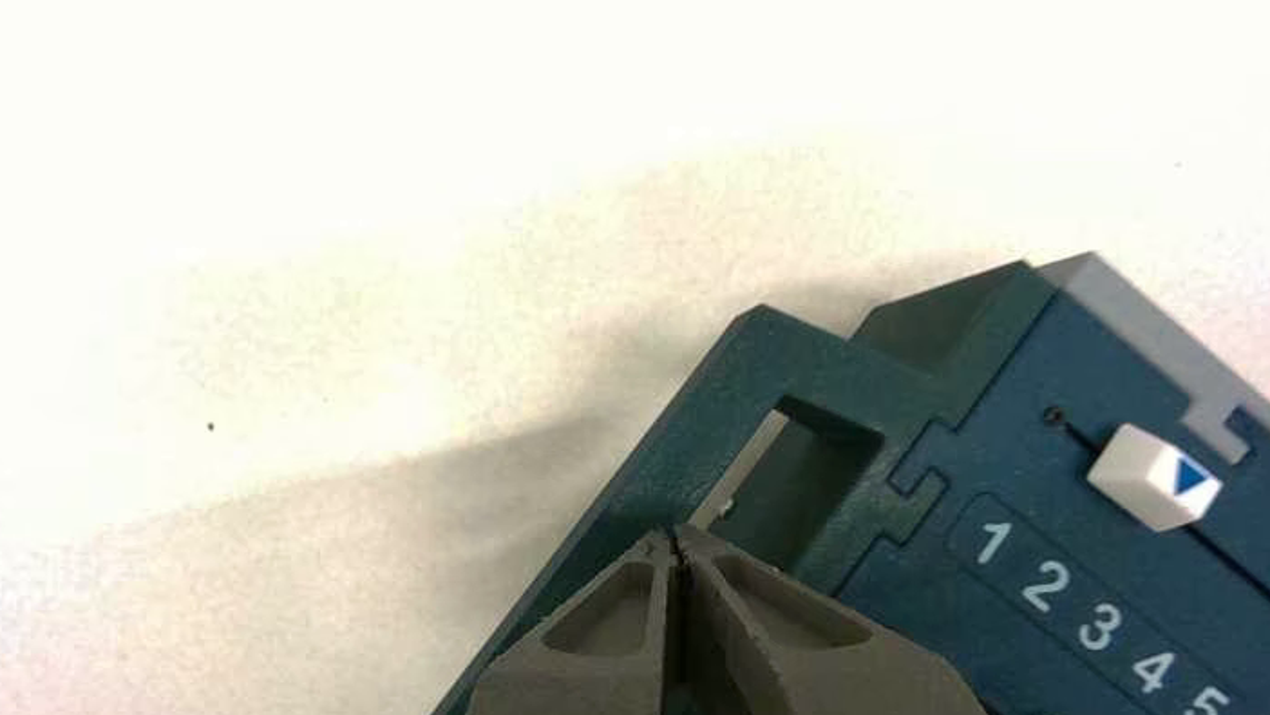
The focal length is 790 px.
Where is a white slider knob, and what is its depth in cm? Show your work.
Location: (1155, 476)
Opposite edges: (1130, 514), (1177, 447)
Size in the image = √((1177 − 1130)² + (514 − 447)²) = 82 px
True size ≈ 1.6 cm
Distance from the camera = focal length × true size ÷ size in the image = 790 × 1.6 ÷ 82 = 15.4 cm
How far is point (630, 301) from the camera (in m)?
0.232
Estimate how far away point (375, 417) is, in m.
0.226
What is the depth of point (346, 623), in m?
0.226
